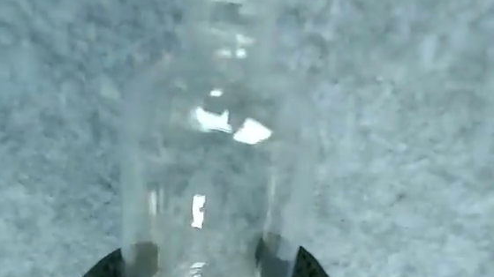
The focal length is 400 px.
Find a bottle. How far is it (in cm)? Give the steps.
Position in the image: (217, 135)
Endpoints: (121, 174), (310, 174)
Span in pixels = 310 - 121 = 189 px
Actual span: about 5.1 cm
Distance from the camera = focal length * actual span / span in pixels = 400 * 5.1 / 189 = 10.8 cm
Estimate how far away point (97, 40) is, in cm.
9.5
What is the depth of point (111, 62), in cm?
9.7
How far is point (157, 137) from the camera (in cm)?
10.0
